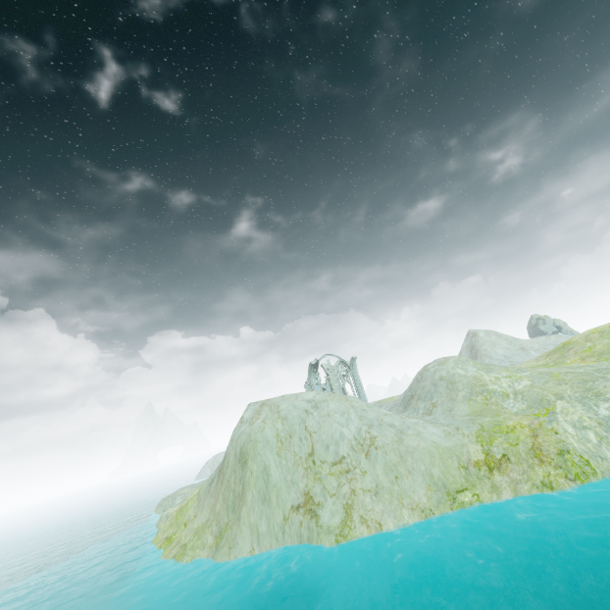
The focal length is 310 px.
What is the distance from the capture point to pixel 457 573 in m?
13.2

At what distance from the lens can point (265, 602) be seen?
16566mm

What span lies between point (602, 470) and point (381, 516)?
1109 cm

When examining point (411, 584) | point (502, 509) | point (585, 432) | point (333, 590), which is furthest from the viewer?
point (585, 432)

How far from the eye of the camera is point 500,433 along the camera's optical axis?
18.6 meters

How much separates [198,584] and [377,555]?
449 inches

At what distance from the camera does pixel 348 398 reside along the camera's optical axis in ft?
79.1

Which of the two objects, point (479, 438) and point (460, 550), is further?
point (479, 438)

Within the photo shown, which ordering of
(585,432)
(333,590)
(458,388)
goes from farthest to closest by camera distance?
(458,388), (585,432), (333,590)

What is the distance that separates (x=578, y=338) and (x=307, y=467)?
102 ft

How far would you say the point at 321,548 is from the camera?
54.5 feet

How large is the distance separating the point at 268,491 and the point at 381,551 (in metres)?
7.62

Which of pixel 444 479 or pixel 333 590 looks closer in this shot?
pixel 333 590

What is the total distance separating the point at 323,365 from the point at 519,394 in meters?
32.6

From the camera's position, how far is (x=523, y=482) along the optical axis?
1599cm

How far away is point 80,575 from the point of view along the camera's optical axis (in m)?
33.2

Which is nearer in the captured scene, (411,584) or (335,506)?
(411,584)

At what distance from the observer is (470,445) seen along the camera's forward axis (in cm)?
1857

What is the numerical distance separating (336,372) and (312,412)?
28.5 meters

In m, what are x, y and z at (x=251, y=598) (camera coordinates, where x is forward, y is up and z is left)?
(16.65, -15.86, 2.86)

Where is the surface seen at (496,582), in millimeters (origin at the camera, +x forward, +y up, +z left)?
(12611, -11416, -7850)

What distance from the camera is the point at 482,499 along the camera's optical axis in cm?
1614

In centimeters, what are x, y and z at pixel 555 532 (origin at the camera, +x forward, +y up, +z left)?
(1368, -1016, -1112)
